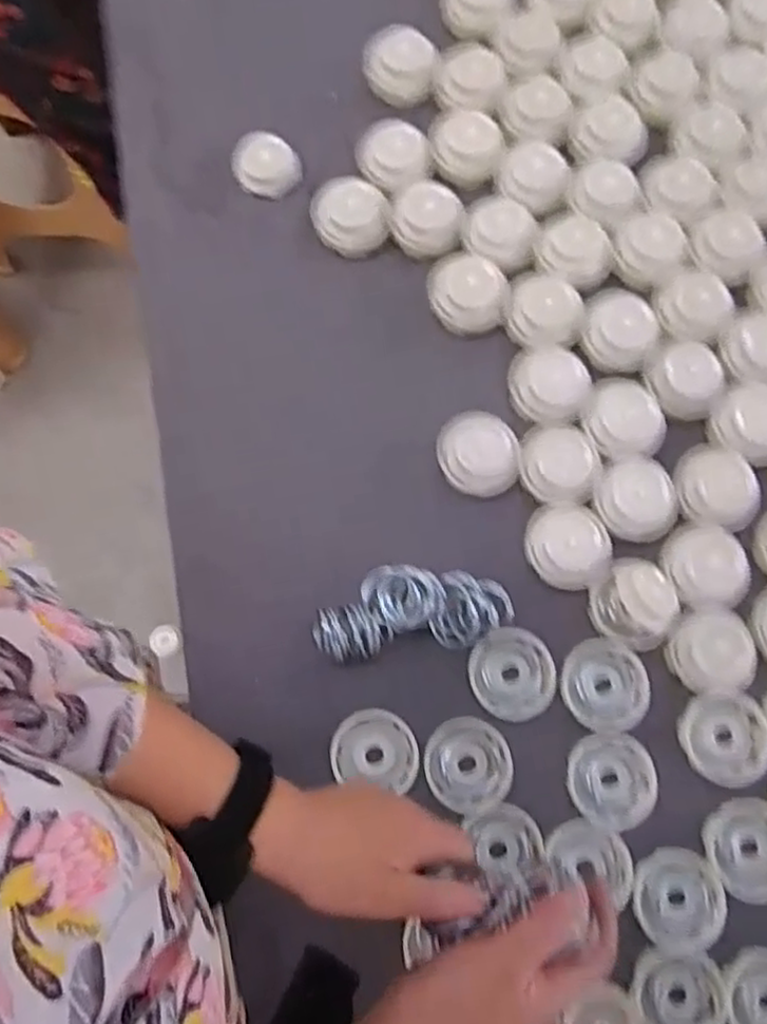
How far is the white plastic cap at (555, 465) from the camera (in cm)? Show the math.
Edge pixels: (519, 465), (601, 465)
Real size ≈ 6.3 cm
Apparent size = 601 - 519 = 82 px
Focal length ≈ 740 px
Distance from the camera = focal length × real size / apparent size = 740 × 6.3 / 82 = 56.9 cm
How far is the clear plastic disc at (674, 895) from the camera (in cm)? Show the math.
Edge pixels: (679, 848), (679, 953)
Real size ≈ 7.1 cm
Apparent size = 953 - 848 = 105 px
Distance from the camera = focal length × real size / apparent size = 740 × 7.1 / 105 = 50.0 cm
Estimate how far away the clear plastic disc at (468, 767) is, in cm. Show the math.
Edge pixels: (468, 716), (468, 818)
Real size ≈ 7.3 cm
Apparent size = 818 - 716 = 102 px
Distance from the camera = focal length × real size / apparent size = 740 × 7.3 / 102 = 53.0 cm
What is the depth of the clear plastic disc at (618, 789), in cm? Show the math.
Edge pixels: (617, 734), (617, 833)
Real size ≈ 7.1 cm
Apparent size = 833 - 734 = 99 px
Distance from the camera = focal length × real size / apparent size = 740 × 7.1 / 99 = 53.1 cm
